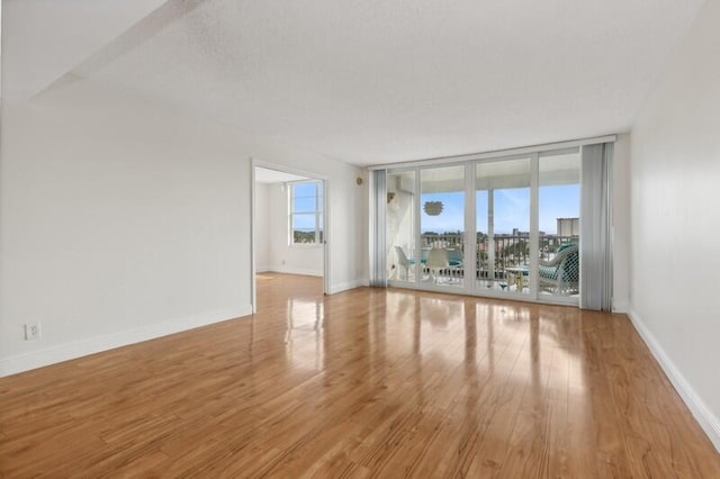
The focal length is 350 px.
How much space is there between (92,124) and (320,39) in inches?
86.5

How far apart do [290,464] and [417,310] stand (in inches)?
128

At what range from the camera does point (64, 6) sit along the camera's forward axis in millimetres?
1578

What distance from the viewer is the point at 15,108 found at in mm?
2584

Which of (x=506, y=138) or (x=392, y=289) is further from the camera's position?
(x=392, y=289)

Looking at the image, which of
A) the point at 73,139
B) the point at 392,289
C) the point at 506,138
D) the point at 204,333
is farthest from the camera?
the point at 392,289

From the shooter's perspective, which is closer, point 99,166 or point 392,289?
point 99,166

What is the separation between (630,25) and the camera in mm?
2135

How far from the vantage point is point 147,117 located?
133 inches

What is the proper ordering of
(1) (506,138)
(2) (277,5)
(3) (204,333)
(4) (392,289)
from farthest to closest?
(4) (392,289) > (1) (506,138) > (3) (204,333) > (2) (277,5)

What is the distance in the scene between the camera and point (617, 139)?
4453 millimetres

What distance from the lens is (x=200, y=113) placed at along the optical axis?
3676 millimetres

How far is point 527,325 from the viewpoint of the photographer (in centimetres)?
395

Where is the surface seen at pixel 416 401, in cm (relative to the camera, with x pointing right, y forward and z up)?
(36, 220, -104)

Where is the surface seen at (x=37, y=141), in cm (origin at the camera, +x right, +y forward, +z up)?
(-251, 269, 77)

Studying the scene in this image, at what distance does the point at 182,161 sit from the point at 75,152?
0.93 m

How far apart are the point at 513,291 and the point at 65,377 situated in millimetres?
5397

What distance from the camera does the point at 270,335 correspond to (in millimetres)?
3588

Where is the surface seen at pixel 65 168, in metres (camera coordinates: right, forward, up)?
(-2.42, 2.84, 0.59)

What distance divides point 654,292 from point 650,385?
1060 mm

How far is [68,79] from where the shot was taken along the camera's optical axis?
2771 millimetres

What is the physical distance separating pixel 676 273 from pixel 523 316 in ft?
6.77
